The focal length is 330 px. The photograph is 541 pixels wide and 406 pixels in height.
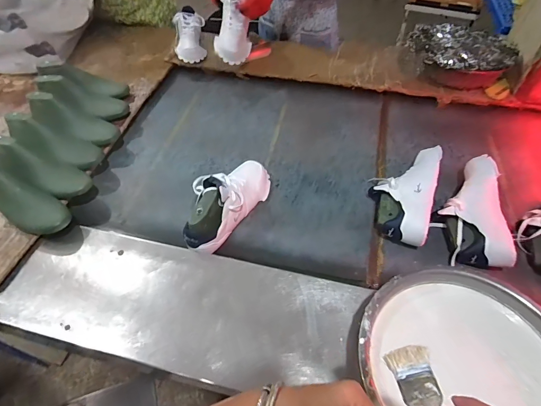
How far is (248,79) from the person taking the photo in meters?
1.17

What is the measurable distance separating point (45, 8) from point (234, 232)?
115.5 cm

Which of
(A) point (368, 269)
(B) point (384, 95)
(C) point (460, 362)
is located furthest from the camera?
(B) point (384, 95)

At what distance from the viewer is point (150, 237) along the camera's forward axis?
770 millimetres

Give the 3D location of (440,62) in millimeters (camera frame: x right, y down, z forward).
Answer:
(531, -439, 1025)

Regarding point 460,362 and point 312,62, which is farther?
point 312,62

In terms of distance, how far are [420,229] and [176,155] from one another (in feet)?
2.22

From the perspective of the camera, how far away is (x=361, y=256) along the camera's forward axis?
749 millimetres

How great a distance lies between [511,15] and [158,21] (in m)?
1.43

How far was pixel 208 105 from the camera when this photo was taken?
3.565 ft

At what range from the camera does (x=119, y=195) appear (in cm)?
88.4

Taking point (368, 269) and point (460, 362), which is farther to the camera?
point (368, 269)

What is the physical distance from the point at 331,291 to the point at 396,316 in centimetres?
13.5

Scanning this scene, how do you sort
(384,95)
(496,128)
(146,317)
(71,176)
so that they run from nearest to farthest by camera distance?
(146,317), (71,176), (496,128), (384,95)

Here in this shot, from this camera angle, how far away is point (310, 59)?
121.9 cm

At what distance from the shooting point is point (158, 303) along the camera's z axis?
2.177 feet

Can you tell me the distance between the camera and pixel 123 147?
98.9 centimetres

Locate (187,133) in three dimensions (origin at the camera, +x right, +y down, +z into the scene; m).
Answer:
(-0.256, -0.215, 1.014)

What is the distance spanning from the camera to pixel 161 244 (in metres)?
0.73

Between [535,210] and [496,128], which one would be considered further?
[496,128]

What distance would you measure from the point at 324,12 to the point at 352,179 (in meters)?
0.71

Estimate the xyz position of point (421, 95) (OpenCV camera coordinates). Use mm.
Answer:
(492, -351, 1070)

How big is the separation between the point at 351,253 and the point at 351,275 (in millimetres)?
57
